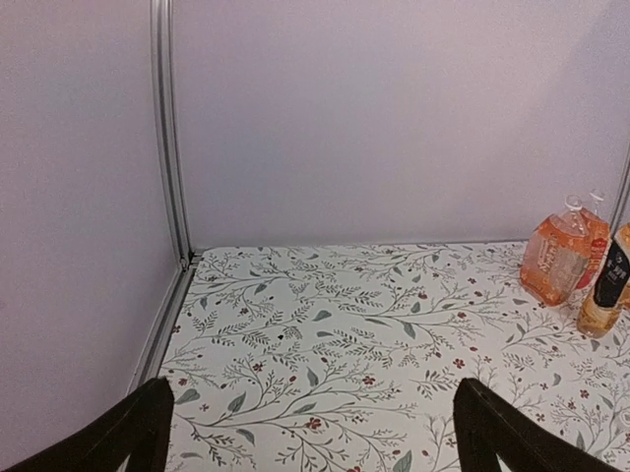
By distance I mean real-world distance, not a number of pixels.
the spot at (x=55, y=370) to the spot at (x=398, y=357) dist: 40 cm.
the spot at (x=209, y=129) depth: 57 cm.
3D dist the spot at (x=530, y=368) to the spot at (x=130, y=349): 56 cm.
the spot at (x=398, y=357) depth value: 41 cm.
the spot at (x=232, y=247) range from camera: 66 cm.
